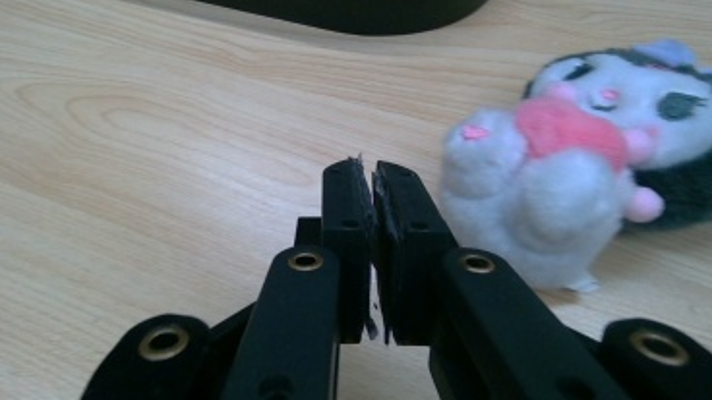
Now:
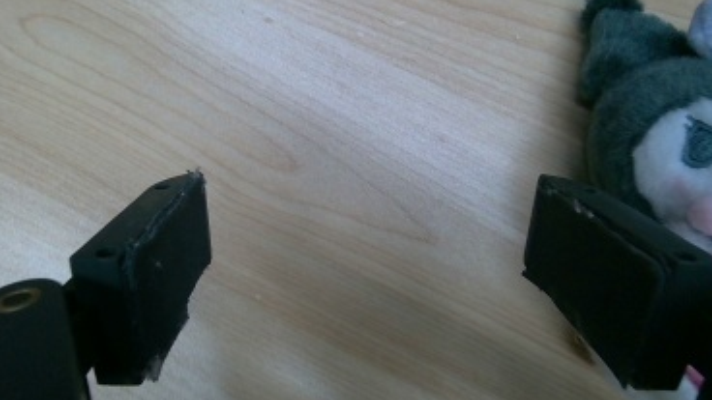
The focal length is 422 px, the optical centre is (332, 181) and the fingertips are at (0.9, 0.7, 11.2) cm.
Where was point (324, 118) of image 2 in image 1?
[331, 148]
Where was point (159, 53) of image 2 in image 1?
[203, 122]
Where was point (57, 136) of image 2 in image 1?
[123, 181]
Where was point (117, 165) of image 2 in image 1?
[168, 195]
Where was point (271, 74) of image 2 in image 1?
[288, 125]
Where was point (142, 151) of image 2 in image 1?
[188, 184]
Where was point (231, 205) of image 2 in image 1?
[264, 215]
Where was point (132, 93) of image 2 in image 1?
[182, 148]
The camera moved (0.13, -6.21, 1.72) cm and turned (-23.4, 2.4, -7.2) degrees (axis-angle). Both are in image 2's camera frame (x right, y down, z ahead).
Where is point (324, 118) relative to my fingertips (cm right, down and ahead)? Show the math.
Match in image 1: (331, 148)
Lens distortion: small
With the camera's turn undone = (331, 148) rotated by (23.4, -2.4, 7.2) degrees = (328, -43)
Parallax in y = -43 - 118 = -161 px
Pixels from centre = -43 - 181 = -224 px
Depth = (focal length * move down - pixels from centre * move ahead) / parallax = (422 * (-6.21) - (-224) * 1.72) / (-161) = (-2620.62 - (-385.28)) / (-161) = -2235.34 / (-161) = 13.9 cm
Right of the camera = (x - centre x) * depth / focal length = (324 - 332) * 13.9 / 422 = -0.3 cm
Down from the camera = (y - centre y) * depth / focal length = (118 - 181) * 13.9 / 422 = -2.1 cm
From the fingertips = (right, down, depth) - fingertips = (-0.3, -2.1, 13.9) - (0.9, 0.7, 11.2) = (-1.2, -2.8, 2.7) cm
If I closed now, would that point be between the fingertips? no
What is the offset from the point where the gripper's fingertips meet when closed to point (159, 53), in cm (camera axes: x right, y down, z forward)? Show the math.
Match in image 1: (203, 122)
Lens distortion: small
With the camera's turn undone = (203, 122) rotated by (23.4, -2.4, 7.2) degrees = (182, -100)
Parallax in y = -100 - 53 = -153 px
Pixels from centre = -100 - 181 = -281 px
Depth = (focal length * move down - pixels from centre * move ahead) / parallax = (422 * (-6.21) - (-281) * 1.72) / (-153) = (-2620.62 - (-483.32)) / (-153) = -2137.3 / (-153) = 14.0 cm
Right of the camera = (x - centre x) * depth / focal length = (159 - 332) * 14.0 / 422 = -5.7 cm
Down from the camera = (y - centre y) * depth / focal length = (53 - 181) * 14.0 / 422 = -4.2 cm
From the fingertips = (right, down, depth) - fingertips = (-5.7, -4.2, 14.0) - (0.9, 0.7, 11.2) = (-6.6, -4.9, 2.8) cm
If I closed now, would that point be between the fingertips? no
